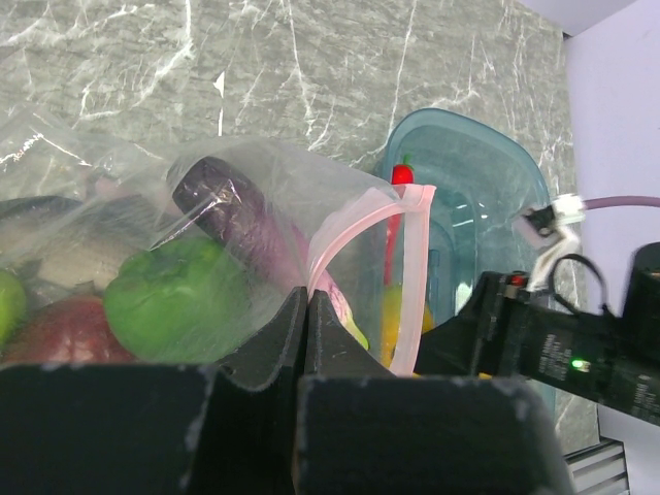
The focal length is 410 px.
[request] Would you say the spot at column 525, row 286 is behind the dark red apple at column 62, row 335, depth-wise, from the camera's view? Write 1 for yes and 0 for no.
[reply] 1
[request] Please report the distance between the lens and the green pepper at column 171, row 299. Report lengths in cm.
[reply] Looks like 24.7 centimetres.
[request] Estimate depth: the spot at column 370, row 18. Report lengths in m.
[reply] That's 0.483 metres.
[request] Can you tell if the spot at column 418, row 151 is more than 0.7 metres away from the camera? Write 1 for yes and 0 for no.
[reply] 0
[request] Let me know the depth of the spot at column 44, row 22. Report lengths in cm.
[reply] Depth: 31.1 centimetres.
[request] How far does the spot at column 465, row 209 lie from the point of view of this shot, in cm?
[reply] The depth is 52.4 centimetres.
